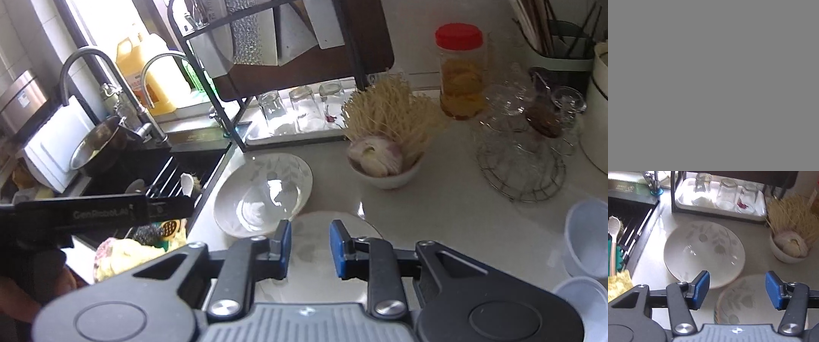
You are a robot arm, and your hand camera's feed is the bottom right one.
Looking at this photo, is point [715, 179] farther from the camera than point [675, 256]? Yes or no?
yes
how much deeper in the frame is point [616, 171] than point [736, 286]
In m, please.
0.228 m
For this photo, is point [771, 322] or point [614, 264] closer to the camera?
point [771, 322]
